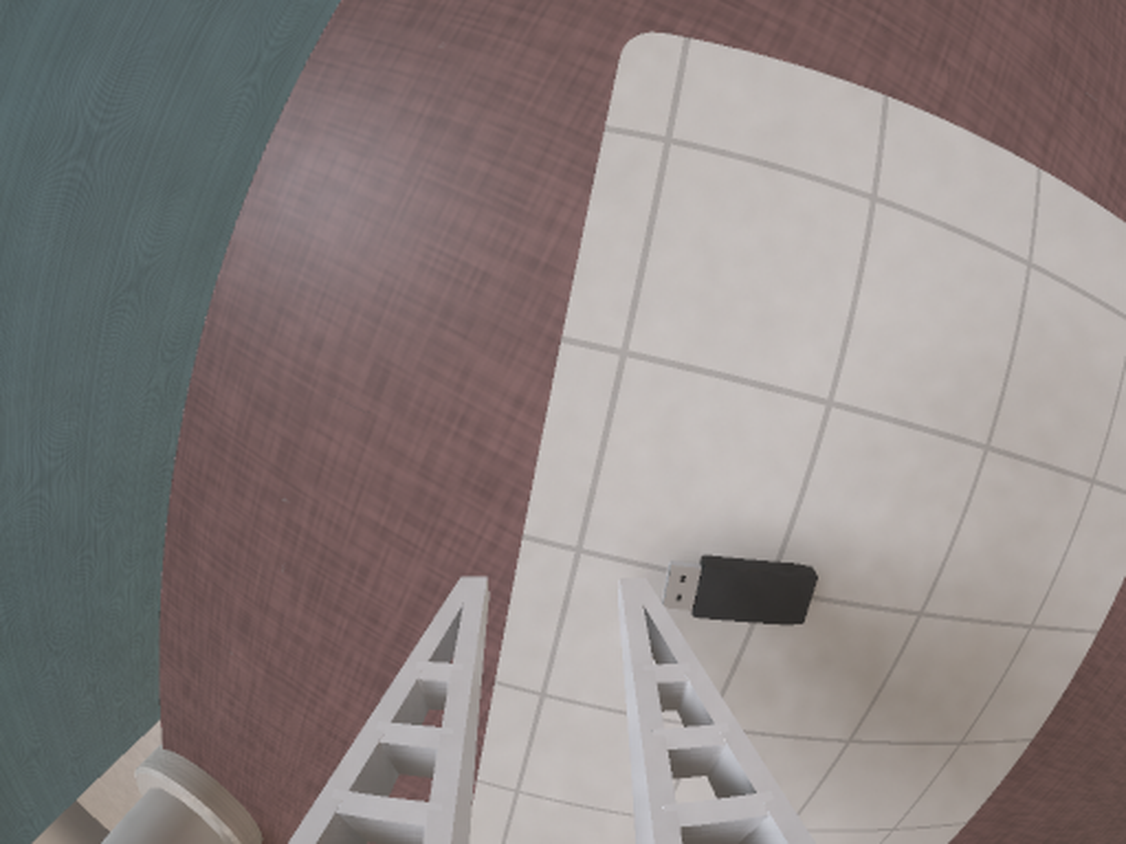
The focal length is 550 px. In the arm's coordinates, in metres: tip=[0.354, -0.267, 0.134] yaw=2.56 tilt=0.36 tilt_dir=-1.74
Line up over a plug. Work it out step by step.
Plug: pixel (740, 590)
Where the gripper would land: (584, 489)
Offset right in the picture ≈ 0.045 m
Offset up in the picture ≈ -0.025 m
Picture right, in the arm's axes = (cos(yaw), sin(yaw)) = (cos(2.56), sin(2.56)) = (-0.836, 0.549)
Picture up, in the arm's axes = (-sin(yaw), cos(yaw)) = (-0.549, -0.836)
Move = offset right × picture right + offset up × picture up = 0.045 × (-0.836, 0.549) + (-0.025) × (-0.549, -0.836) = (-0.024, 0.046) m
Target = tip + move = (0.354, -0.267) + (-0.024, 0.046) = (0.330, -0.221) m
Distance to move = √((-0.024)² + 0.046²) = 0.052 m
Lined up before the move (within 0.02 m)? 0.052 ≥ 0.02, so no
